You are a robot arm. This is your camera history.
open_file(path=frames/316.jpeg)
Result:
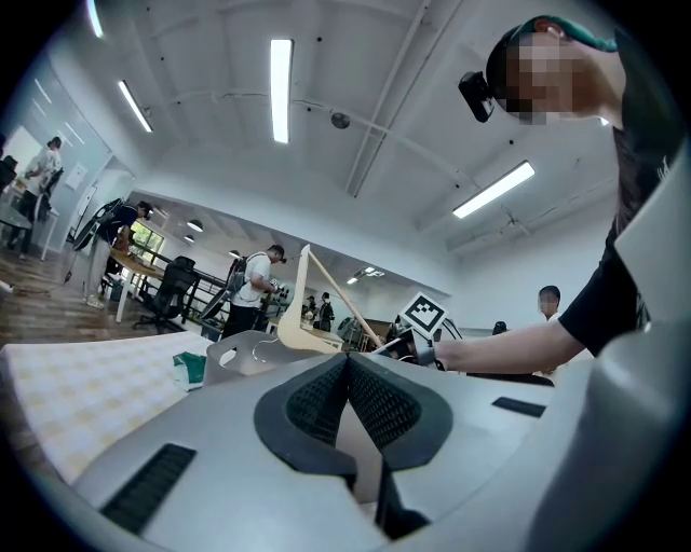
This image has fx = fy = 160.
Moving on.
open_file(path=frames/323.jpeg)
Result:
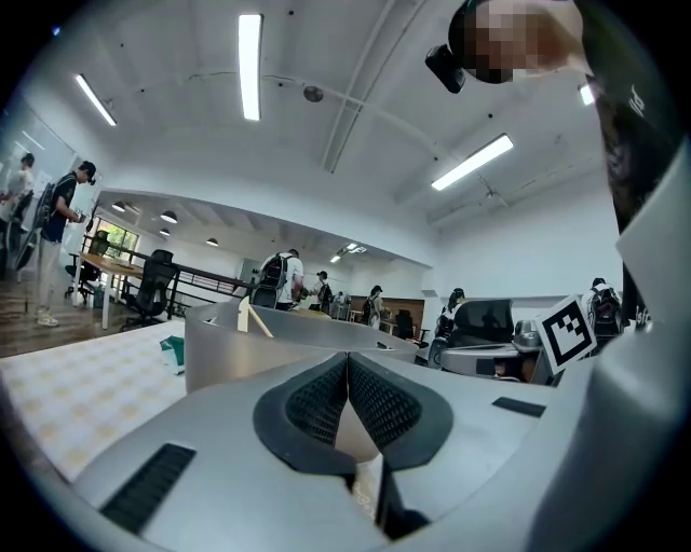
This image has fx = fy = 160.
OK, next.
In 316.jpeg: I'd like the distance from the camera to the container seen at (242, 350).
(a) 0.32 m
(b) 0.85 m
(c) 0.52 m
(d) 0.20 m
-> a
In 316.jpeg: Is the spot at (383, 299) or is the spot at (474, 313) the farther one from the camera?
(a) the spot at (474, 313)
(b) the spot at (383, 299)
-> b
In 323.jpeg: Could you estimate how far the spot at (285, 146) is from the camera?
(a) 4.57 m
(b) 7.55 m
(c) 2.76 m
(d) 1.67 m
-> c
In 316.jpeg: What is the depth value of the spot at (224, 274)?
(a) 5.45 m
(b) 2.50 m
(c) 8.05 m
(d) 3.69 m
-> a
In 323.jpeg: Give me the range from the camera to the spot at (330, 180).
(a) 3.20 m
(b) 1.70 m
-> a
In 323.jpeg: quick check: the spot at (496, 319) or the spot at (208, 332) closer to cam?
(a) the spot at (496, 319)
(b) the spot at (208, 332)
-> b
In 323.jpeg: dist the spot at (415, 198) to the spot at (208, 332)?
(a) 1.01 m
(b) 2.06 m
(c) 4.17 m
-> c
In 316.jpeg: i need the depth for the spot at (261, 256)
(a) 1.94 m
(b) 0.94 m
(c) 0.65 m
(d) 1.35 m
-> a
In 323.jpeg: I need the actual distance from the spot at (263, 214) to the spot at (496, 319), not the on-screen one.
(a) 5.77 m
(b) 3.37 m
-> b
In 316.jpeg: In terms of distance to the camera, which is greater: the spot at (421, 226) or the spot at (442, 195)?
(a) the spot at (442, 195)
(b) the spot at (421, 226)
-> b
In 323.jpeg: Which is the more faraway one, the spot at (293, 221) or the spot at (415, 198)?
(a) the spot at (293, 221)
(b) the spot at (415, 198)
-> b
